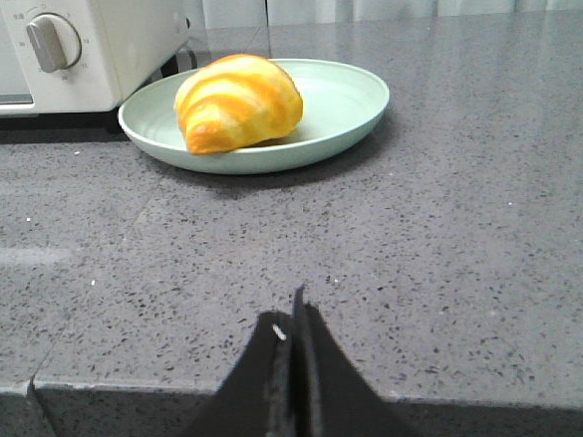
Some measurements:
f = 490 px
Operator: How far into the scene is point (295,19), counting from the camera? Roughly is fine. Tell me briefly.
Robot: Its depth is about 71 cm.
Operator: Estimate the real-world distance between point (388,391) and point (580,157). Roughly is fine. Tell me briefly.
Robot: Best guess: 22 cm.
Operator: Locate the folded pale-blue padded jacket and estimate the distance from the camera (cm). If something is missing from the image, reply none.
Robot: none
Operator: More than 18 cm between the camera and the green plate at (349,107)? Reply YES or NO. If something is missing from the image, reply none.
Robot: YES
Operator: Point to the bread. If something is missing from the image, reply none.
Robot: (237,102)
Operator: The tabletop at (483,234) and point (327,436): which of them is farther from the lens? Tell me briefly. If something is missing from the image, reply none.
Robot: Looks like the tabletop at (483,234).
